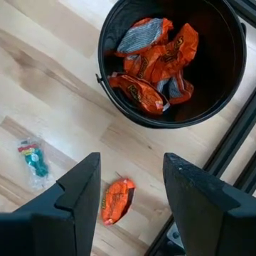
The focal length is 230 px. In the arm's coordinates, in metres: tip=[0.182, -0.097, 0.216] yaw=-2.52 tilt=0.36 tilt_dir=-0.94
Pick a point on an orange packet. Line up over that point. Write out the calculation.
Orange packet: at (117, 200)
Where the gripper would land: (123, 139)
Gap right in the picture ≈ -0.008 m
Gap up in the picture ≈ -0.085 m
Picture right, in the arm's axes = (cos(yaw), sin(yaw)) = (cos(-2.52), sin(-2.52)) = (-0.813, -0.582)
Picture up, in the arm's axes = (-sin(yaw), cos(yaw)) = (0.582, -0.813)
Move = gap right × picture right + gap up × picture up = -0.008 × (-0.813, -0.582) + (-0.085) × (0.582, -0.813) = (-0.043, 0.074) m
Target = tip + move = (0.182, -0.097) + (-0.043, 0.074) = (0.139, -0.023) m
Distance to move = √((-0.043)² + 0.074²) = 0.086 m
Lined up to begin with (within 0.02 m)? 0.086 ≥ 0.02, so no
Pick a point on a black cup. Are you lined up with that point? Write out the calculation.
Black cup: at (170, 60)
Where the gripper would land: (123, 139)
Gap right in the picture ≈ 0.057 m
Gap up in the picture ≈ 0.100 m
Picture right, in the arm's axes = (cos(yaw), sin(yaw)) = (cos(-2.52), sin(-2.52)) = (-0.813, -0.582)
Picture up, in the arm's axes = (-sin(yaw), cos(yaw)) = (0.582, -0.813)
Move = gap right × picture right + gap up × picture up = 0.057 × (-0.813, -0.582) + 0.100 × (0.582, -0.813) = (0.012, -0.114) m
Target = tip + move = (0.182, -0.097) + (0.012, -0.114) = (0.194, -0.211) m
Distance to move = √(0.012² + (-0.114)²) = 0.115 m
Lined up (within 0.02 m)? 0.115 ≥ 0.02, so no
